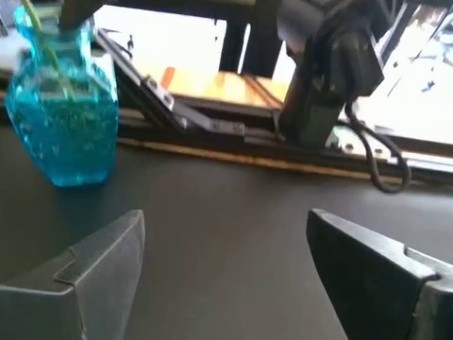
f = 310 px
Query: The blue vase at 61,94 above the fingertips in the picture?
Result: yes
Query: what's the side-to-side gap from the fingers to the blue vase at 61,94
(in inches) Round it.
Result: 4 in to the left
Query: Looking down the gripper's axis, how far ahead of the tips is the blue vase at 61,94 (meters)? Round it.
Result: about 0.10 m
